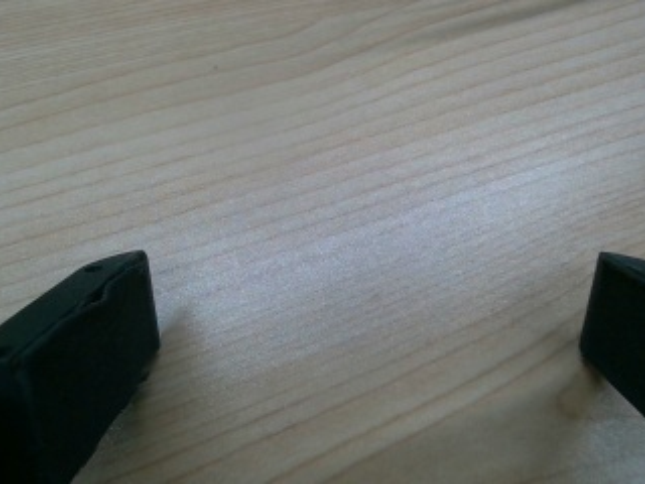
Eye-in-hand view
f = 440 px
**What distance is the spot at pixel (406, 103) from the camera at, in inches? Roughly is fine.**
approx. 5 inches

**What's the as-the-crow-flies distance from the spot at pixel (579, 372) to the spot at pixel (462, 307), in inches? Roughly is fine.**
approx. 1 inch

**Estimate how far from the lens the spot at pixel (462, 307) is. Measure in inches. Roughly is fine.**
approx. 4 inches

**Is the spot at pixel (420, 105) located more distant from the camera compared to the spot at pixel (579, 372)?**
yep

**farther from camera: the spot at pixel (531, 128) or the spot at pixel (176, 404)?**
the spot at pixel (531, 128)

**How far off is the spot at pixel (335, 402) from whoever took this picture, in inches? Roughly is fine.**
approx. 4 inches

